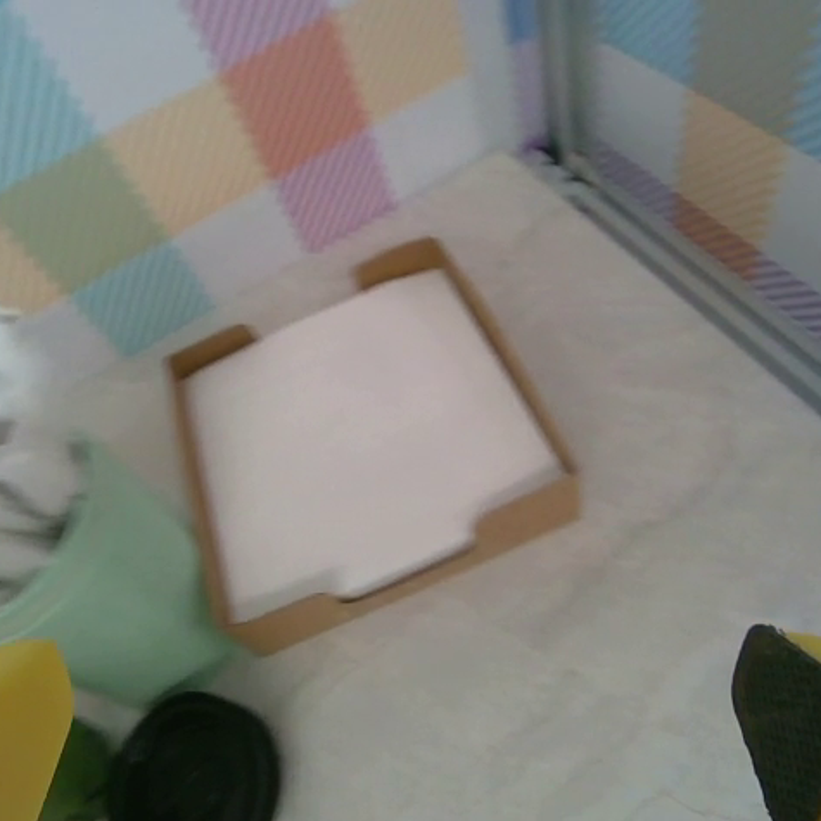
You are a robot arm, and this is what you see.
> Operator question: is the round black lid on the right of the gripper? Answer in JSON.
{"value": false}
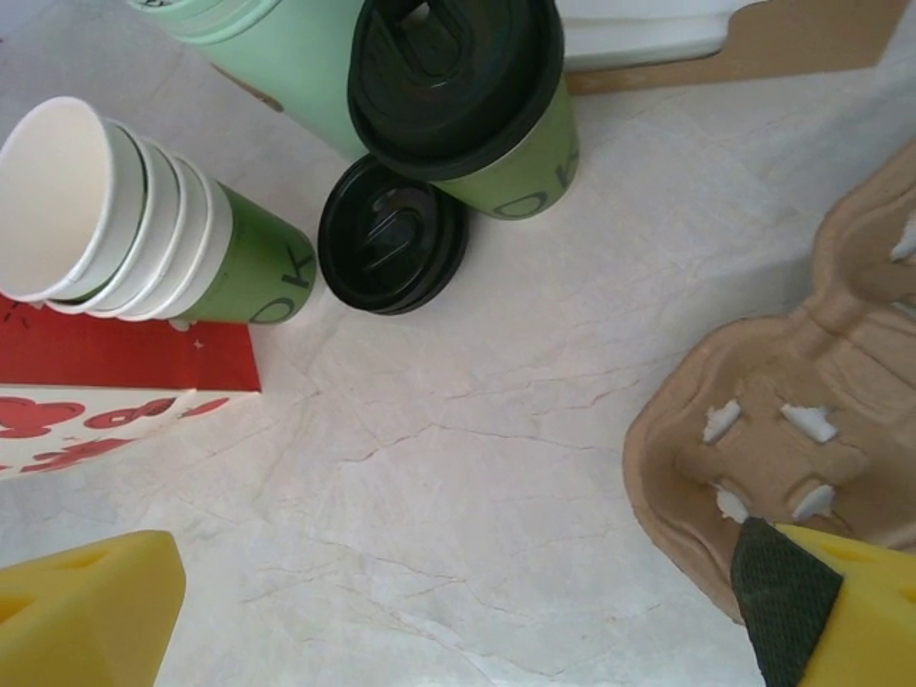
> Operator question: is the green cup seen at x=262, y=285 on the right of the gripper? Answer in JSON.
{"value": false}
